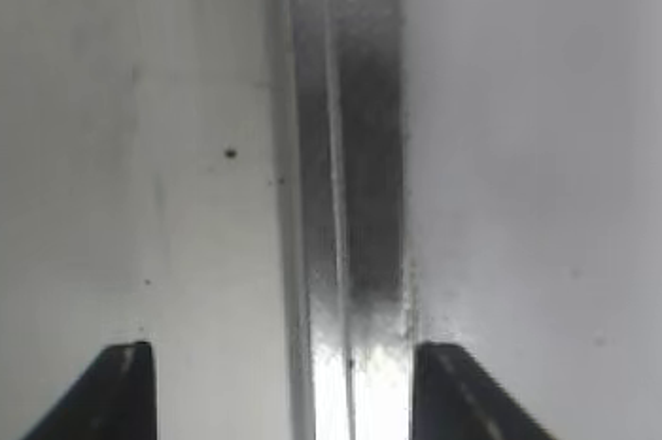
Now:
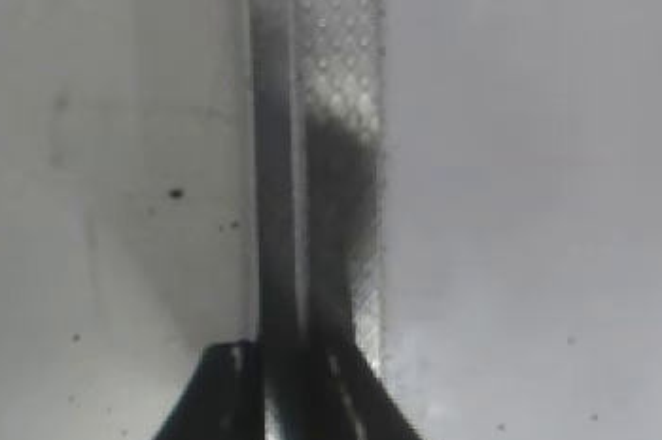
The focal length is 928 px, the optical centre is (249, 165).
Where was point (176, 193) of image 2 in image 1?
[231, 153]
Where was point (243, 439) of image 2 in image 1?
on the gripper
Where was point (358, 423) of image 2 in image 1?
on the gripper
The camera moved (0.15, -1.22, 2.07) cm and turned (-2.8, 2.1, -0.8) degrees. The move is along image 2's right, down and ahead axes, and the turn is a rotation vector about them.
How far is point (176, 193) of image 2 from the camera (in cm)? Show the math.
Same point in image 1: (231, 153)
Lens distortion: small
With the camera's turn undone = (231, 153) rotated by (2.8, -2.1, 0.8) degrees = (197, 107)
Parallax in y = 107 - 193 = -86 px
Pixels from centre = 107 - 165 = -58 px
Depth = (focal length * move down - pixels from centre * move ahead) / parallax = (928 * (-1.22) - (-58) * 2.07) / (-86) = (-1132.16 - (-120.06)) / (-86) = -1012.1 / (-86) = 11.8 cm
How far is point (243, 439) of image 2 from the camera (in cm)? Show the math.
Same point in image 1: it moves with the camera, so can't triangulate
Depth by eye ≈ 9.6 cm
